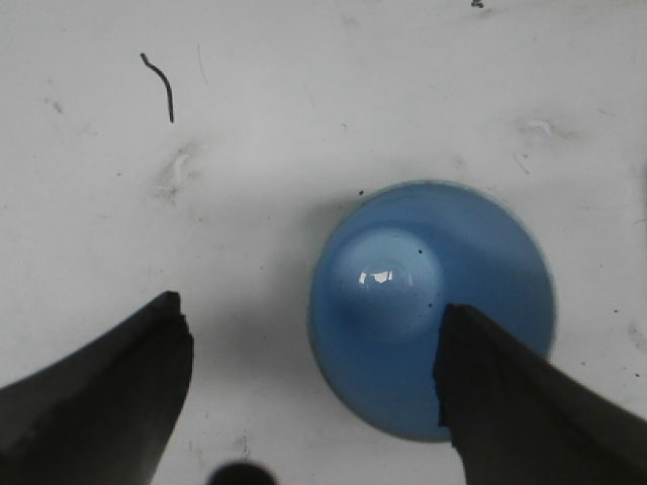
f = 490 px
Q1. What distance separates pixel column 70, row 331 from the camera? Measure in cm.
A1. Maybe 22.2 centimetres.

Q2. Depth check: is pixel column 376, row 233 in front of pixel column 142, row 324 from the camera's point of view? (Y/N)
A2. N

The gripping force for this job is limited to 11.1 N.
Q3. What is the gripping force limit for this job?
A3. The gripping force limit is 11.1 N.

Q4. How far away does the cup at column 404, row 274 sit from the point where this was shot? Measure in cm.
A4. I'd estimate 22.9 centimetres.

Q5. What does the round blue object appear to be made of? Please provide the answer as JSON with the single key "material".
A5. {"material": "plastic"}

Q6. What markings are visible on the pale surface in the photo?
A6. Dark scuffs, specks and scratches

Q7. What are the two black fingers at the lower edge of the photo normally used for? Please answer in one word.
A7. Grasping

